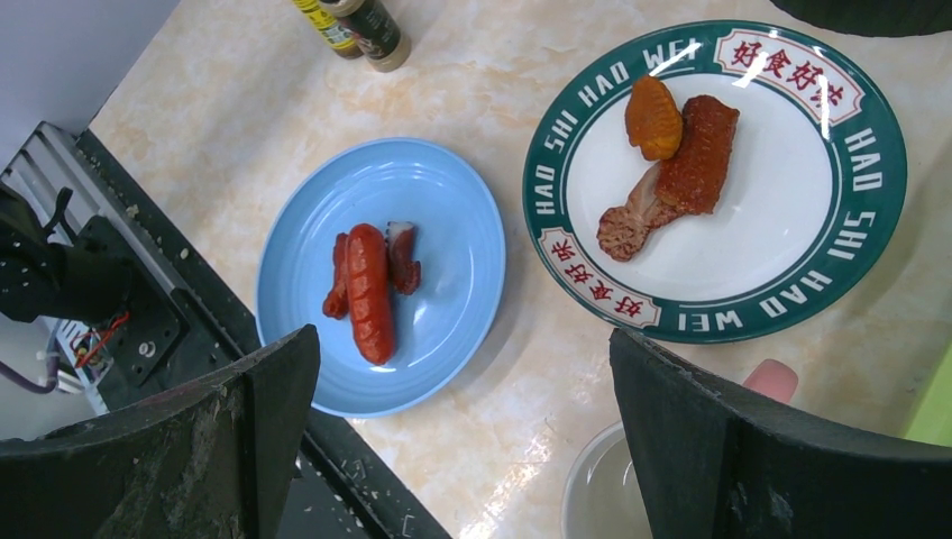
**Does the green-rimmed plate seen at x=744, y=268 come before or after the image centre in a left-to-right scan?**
after

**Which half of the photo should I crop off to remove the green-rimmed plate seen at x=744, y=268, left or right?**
right

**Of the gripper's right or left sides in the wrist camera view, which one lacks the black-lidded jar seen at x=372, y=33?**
right

